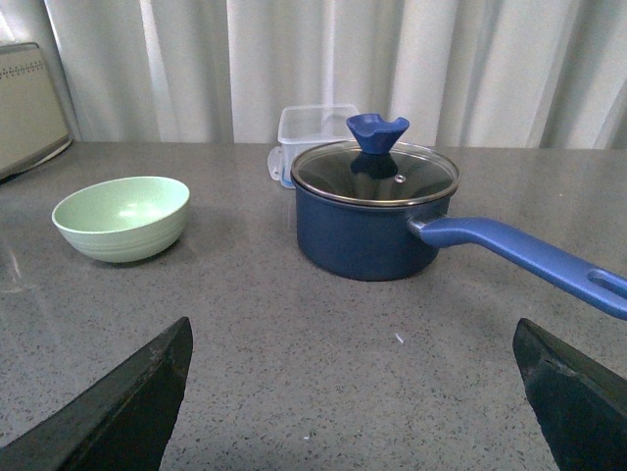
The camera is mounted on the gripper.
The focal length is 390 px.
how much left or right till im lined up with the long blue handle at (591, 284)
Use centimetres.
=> I need to move sideways to line up with the long blue handle at (591, 284), and the move is 15.7 cm right.
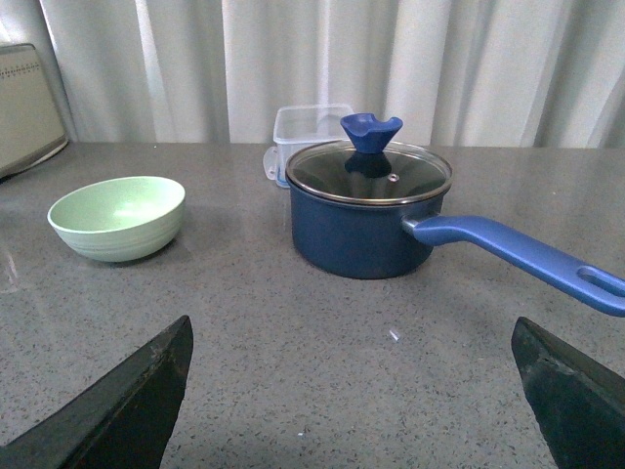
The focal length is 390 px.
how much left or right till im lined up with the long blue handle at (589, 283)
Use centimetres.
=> I need to move sideways to line up with the long blue handle at (589, 283), and the move is 15.7 cm right.
